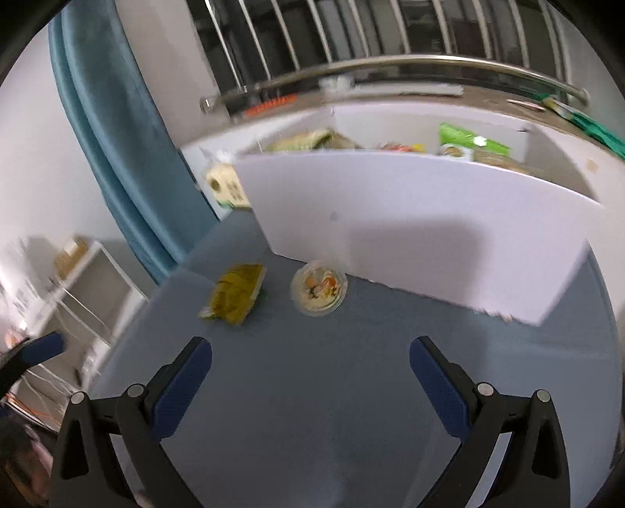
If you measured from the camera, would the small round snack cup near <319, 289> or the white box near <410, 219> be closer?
white box
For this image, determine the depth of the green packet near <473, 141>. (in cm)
17
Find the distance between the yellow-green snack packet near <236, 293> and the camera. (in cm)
20
